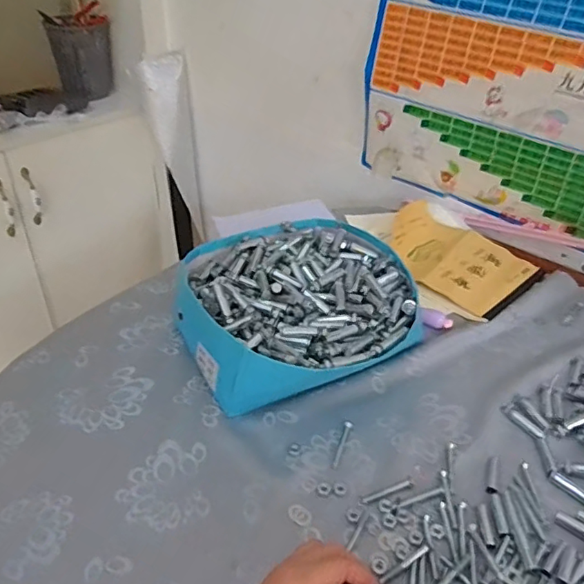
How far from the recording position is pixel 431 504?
1.723 ft

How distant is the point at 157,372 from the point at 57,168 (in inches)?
31.23

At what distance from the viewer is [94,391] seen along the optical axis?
2.079 feet

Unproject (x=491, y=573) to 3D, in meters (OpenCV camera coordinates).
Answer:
(0.169, 0.239, 0.469)

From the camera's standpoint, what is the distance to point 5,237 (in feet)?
3.989

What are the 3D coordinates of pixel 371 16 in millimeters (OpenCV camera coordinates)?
(137, -472, 907)

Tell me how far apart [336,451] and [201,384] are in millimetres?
177

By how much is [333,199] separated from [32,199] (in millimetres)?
679

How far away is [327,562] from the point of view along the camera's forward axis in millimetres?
405

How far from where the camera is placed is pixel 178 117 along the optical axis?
133.3 cm

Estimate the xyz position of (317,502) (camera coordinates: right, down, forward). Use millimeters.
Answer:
(24, 202, 528)

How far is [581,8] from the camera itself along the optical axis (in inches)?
27.35

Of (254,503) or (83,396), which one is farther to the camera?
(83,396)

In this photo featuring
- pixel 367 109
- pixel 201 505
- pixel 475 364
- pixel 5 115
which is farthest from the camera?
pixel 5 115

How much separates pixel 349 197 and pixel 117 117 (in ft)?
2.045

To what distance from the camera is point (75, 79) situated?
1.279m

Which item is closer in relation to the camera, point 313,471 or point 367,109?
point 313,471

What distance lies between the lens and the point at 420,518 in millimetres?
515

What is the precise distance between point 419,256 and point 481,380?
0.268 m

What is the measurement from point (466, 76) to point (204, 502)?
2.309ft

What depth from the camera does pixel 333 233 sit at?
2.482ft

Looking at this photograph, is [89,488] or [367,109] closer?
[89,488]

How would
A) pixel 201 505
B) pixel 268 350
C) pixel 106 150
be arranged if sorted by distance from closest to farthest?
pixel 201 505 → pixel 268 350 → pixel 106 150
